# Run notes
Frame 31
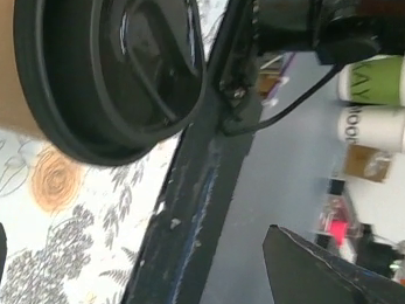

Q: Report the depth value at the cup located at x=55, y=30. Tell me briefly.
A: Somewhere near 13.0 centimetres.
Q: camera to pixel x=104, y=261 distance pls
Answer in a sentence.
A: I'd estimate 31.2 centimetres.
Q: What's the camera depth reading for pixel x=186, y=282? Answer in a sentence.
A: It's about 42.1 centimetres away.
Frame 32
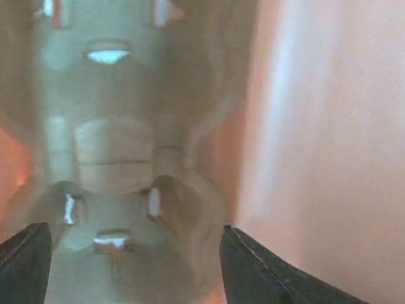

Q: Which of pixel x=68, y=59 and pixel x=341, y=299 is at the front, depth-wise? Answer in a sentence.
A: Pixel x=341, y=299 is nearer.
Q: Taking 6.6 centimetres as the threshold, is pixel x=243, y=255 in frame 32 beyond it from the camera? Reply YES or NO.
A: YES
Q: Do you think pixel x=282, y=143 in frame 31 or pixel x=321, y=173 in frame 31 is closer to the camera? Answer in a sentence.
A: I'd say pixel x=282, y=143 in frame 31.
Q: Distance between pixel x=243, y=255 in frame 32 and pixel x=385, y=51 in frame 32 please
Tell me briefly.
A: ~10.0 centimetres
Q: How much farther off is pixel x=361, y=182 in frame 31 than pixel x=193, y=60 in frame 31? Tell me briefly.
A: Just about 217.7 centimetres.
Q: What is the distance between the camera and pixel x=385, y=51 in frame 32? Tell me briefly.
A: Somewhere near 17.8 centimetres.
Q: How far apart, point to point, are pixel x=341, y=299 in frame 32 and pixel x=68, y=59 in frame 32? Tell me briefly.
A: Around 11.2 centimetres.
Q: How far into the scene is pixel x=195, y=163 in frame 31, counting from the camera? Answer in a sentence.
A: It's 41.6 centimetres away.
